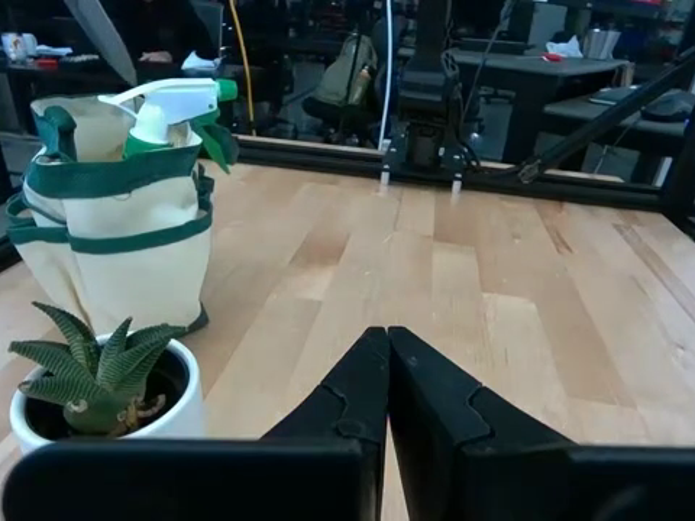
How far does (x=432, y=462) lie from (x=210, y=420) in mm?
252

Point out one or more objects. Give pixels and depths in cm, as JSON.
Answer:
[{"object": "green spray bottle", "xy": [168, 110], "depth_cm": 33.7}]

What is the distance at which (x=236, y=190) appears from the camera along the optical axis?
0.656 metres

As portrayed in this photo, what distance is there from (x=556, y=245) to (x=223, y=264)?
390 millimetres

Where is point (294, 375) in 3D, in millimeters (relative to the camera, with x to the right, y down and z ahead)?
(-38, 82, 332)

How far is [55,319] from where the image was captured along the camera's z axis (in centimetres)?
21.4

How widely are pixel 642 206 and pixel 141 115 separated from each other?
0.702 metres

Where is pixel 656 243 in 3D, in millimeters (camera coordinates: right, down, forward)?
(394, -21, 599)

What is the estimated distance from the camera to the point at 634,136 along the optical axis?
1040 mm

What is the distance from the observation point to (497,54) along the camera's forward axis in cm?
129.9

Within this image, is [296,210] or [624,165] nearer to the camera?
[296,210]

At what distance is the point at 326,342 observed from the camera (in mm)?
369

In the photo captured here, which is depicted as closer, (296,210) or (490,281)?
(490,281)

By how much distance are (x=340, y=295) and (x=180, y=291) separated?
15.6cm

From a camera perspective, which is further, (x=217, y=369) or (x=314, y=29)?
(x=314, y=29)

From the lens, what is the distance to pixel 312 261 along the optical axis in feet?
1.596

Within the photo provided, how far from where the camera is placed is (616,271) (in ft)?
1.708

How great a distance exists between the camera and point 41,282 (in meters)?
0.298
